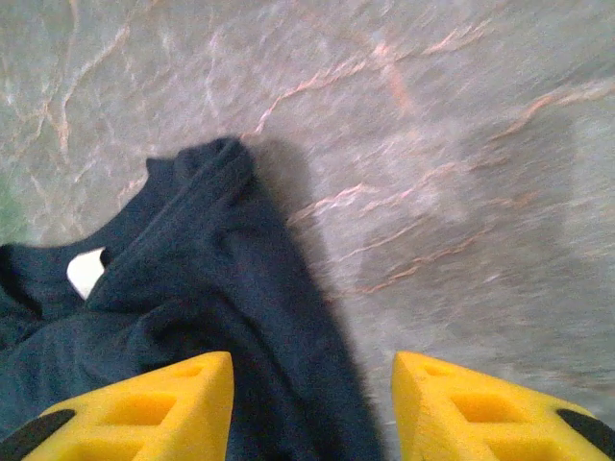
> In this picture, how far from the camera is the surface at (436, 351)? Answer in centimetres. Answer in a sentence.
Measured from the camera, the surface at (436, 351) is 12.1 centimetres away.
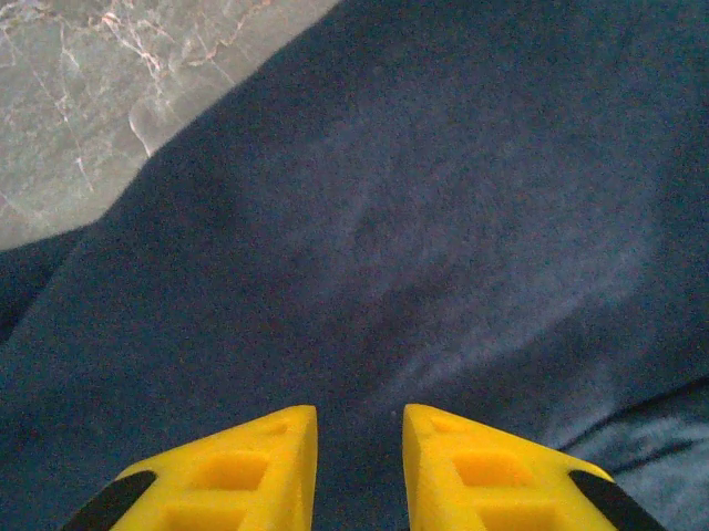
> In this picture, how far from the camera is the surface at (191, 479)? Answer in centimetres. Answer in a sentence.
Measured from the camera, the surface at (191, 479) is 6.3 centimetres away.
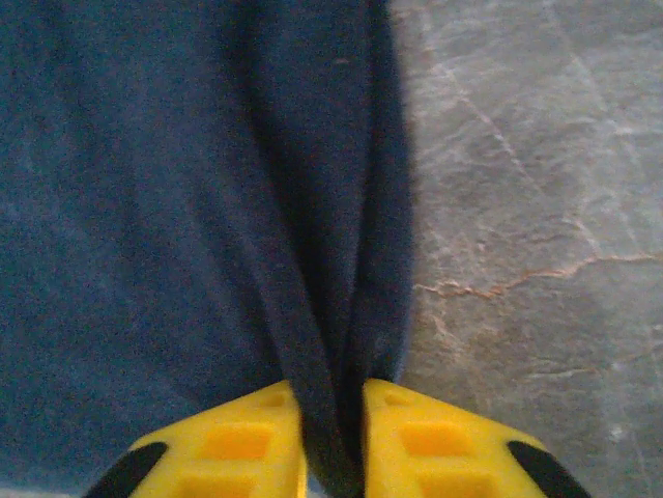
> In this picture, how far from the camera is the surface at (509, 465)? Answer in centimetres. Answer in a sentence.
Measured from the camera, the surface at (509, 465) is 5.7 centimetres away.
